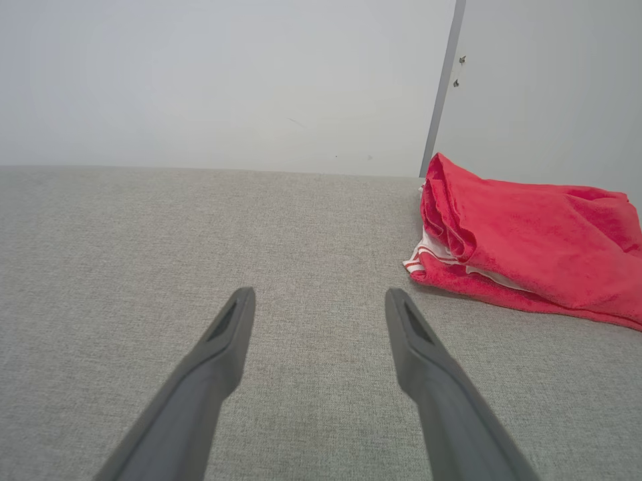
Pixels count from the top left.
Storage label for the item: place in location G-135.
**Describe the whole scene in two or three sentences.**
A folded red cloth item with some white trim lies at the right side of a plain grey surface. Behind the surface is a pale, mostly blank wall or panel with a darker vertical strip. Two grey gripper fingers reach in from the bottom, with nothing held between them.

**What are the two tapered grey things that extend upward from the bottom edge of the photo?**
They are the fingers of a gripper.

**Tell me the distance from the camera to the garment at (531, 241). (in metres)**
0.27 meters

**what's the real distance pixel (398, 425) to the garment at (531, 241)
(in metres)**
0.18 meters

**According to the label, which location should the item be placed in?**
The item should be placed in location G-135.

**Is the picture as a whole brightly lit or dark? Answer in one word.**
Bright

